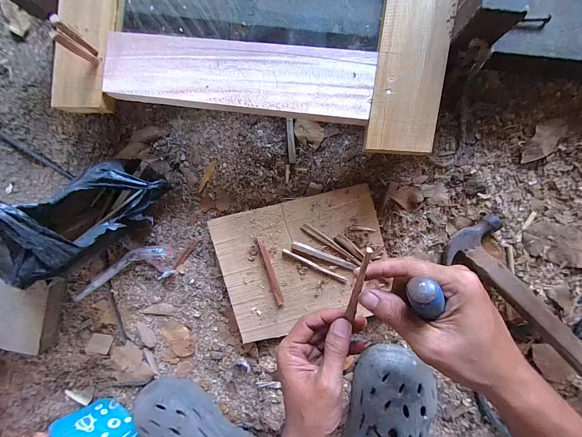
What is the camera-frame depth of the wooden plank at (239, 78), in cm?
32.5
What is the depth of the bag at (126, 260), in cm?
45.6
